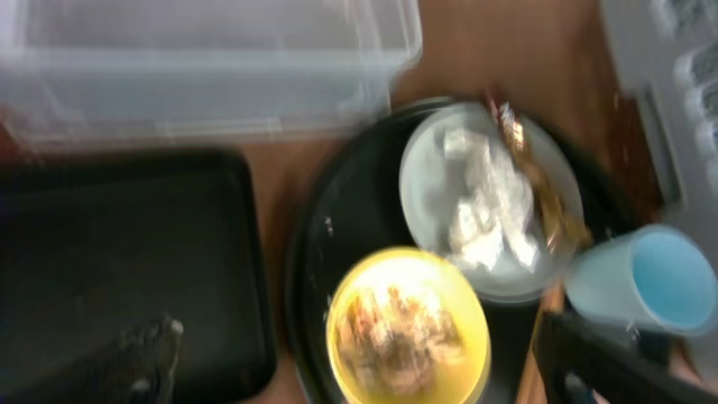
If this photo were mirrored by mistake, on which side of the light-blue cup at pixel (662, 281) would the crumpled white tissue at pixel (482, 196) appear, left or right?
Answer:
right
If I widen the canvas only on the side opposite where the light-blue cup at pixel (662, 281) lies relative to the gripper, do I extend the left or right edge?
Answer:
left
